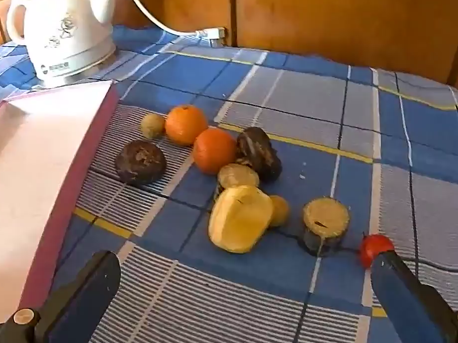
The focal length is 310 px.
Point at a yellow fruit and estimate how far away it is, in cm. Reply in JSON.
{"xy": [241, 214], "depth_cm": 20.3}
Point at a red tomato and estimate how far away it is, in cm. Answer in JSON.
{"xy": [374, 243], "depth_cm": 19.3}
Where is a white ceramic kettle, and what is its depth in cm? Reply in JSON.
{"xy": [67, 34], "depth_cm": 36.3}
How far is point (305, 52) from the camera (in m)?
0.49
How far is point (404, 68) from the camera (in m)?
0.44
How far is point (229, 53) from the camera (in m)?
0.47
